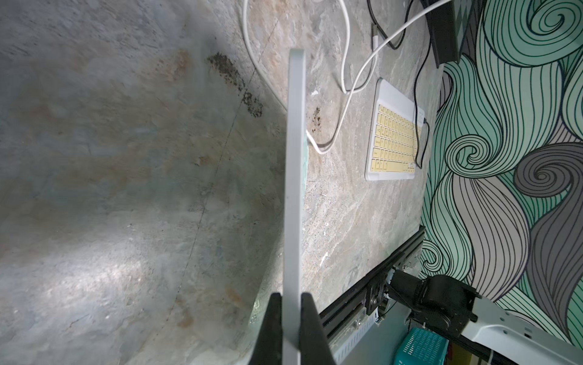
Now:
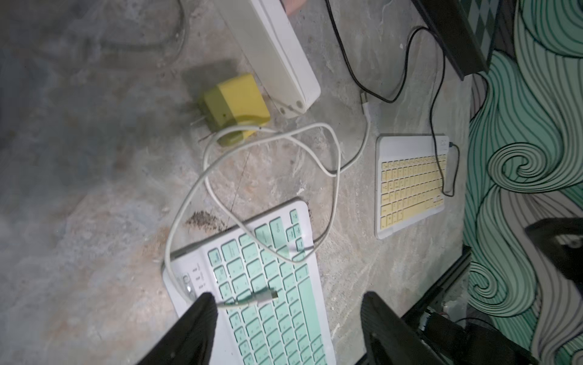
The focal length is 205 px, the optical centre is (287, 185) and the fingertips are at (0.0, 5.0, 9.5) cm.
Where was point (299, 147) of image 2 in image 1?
[320, 45]
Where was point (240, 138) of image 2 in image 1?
out of view
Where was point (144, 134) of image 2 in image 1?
out of view
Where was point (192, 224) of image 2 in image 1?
[214, 65]
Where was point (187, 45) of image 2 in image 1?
out of view
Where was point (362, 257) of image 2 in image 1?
[353, 192]
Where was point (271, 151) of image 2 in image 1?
[296, 31]
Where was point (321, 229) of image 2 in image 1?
[325, 144]
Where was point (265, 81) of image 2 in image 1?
out of view
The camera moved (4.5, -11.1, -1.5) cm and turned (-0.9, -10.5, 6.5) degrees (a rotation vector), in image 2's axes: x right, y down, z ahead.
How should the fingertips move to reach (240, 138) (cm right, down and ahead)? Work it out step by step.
Match in image 1: out of view, so can't triangulate
Depth by eye ≈ 16.4 cm
Right of the camera ≈ -3.7 cm
Down from the camera ≈ -3.5 cm
From the fingertips = (right, down, depth) − fingertips = (-3.7, -3.5, 16.4) − (0.0, 5.0, 9.5) = (-3.7, -8.5, 6.9) cm
If I closed now, would that point be between the fingertips? no
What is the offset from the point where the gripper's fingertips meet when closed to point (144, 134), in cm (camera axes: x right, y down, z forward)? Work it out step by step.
Match in image 1: out of view, so can't triangulate
Depth by eye ≈ 14.9 cm
Right of the camera ≈ -10.4 cm
Down from the camera ≈ -3.5 cm
From the fingertips = (right, down, depth) − fingertips = (-10.4, -3.5, 14.9) − (0.0, 5.0, 9.5) = (-10.4, -8.5, 5.4) cm
If I closed now, would that point be between the fingertips? no
